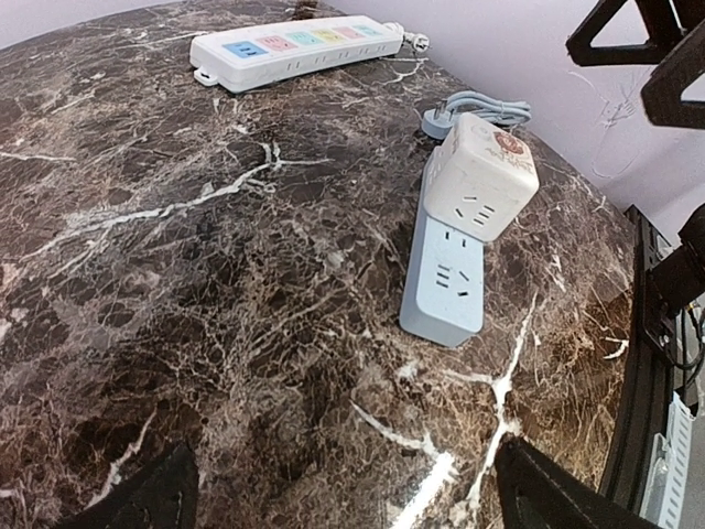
[request] Which is nearer to bumping into the bottom border of the picture: the white power strip at (483, 182) or the shorter grey power strip at (442, 302)?
[reply] the shorter grey power strip
[request] Answer false or true: in the wrist camera view, the gripper is to the right of the white power strip at (483, 182).
[reply] false
[request] If you slide a sheet of paper up over the printed photo from its bottom edge, which of the shorter grey power strip at (442, 302) or the white power strip at (483, 182) gets hidden first?
[reply] the shorter grey power strip
